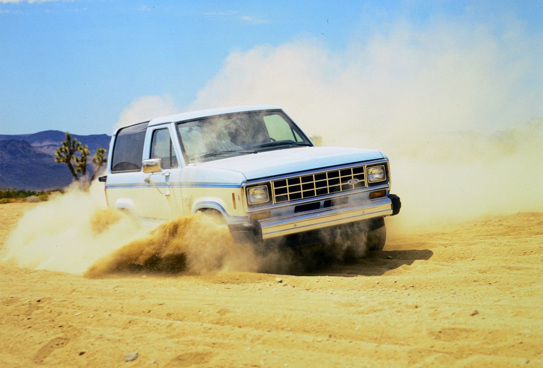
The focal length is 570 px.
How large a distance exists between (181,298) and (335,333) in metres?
1.72

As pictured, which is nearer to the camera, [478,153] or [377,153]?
[377,153]

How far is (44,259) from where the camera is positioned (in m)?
8.75

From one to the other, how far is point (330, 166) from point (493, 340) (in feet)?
9.08

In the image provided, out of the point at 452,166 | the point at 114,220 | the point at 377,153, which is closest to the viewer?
the point at 377,153

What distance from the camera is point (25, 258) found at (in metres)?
9.19

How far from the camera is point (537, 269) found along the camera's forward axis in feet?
17.1

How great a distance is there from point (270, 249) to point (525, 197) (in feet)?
20.2

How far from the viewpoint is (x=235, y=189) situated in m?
5.51

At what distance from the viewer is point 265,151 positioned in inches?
260

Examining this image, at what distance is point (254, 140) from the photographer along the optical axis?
22.4 feet

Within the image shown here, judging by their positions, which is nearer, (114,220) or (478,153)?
(114,220)

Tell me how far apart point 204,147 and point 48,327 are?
278cm

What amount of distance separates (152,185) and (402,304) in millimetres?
3744

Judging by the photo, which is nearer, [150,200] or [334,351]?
[334,351]

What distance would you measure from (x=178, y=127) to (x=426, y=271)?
10.7 ft

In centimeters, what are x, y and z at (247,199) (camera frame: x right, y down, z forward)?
(-23, 15, 549)

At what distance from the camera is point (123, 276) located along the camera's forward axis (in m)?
6.56

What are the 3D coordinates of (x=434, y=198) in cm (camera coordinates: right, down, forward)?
(299, 26, 1047)

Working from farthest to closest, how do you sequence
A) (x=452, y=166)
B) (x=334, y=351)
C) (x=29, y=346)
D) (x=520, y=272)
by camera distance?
1. (x=452, y=166)
2. (x=520, y=272)
3. (x=29, y=346)
4. (x=334, y=351)

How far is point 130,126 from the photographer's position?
7949 millimetres

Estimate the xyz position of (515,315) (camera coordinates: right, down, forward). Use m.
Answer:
(1.65, 0.89, 3.85)

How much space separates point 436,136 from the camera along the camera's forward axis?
20344 mm
